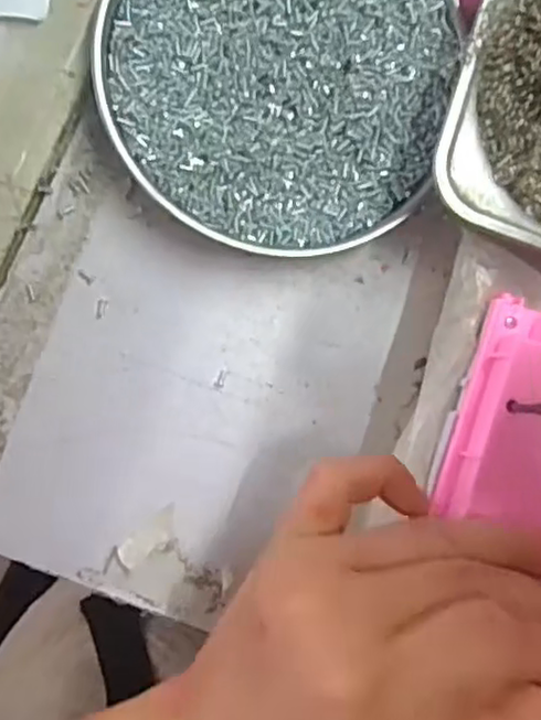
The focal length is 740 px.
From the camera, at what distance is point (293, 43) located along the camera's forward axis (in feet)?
0.894

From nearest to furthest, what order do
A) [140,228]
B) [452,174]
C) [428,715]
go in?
[428,715], [452,174], [140,228]

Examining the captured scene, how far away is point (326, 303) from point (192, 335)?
5.4 centimetres

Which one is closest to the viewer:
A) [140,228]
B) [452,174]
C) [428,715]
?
[428,715]

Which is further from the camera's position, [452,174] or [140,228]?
[140,228]

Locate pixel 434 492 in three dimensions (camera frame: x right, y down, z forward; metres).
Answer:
(0.056, 0.045, 0.256)

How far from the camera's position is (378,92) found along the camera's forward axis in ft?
0.906

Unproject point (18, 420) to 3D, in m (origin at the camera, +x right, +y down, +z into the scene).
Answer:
(-0.093, 0.022, 0.277)

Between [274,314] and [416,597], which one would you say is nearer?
[416,597]

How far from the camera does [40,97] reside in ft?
0.879

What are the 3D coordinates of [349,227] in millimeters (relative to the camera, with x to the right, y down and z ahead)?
(30, -50, 280)

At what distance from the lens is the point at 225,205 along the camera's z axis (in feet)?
0.896

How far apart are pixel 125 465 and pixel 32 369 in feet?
0.163

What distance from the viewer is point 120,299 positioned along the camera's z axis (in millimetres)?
281

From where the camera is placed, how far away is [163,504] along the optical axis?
11.13 inches

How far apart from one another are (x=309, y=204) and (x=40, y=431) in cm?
13.2

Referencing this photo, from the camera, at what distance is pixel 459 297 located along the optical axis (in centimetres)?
26.6

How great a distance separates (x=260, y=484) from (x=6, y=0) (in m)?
0.203

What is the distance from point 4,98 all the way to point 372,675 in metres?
0.226

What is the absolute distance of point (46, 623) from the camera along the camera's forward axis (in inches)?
16.26

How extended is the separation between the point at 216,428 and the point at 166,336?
4.0 cm

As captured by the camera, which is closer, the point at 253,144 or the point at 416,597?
the point at 416,597

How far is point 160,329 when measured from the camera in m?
0.283
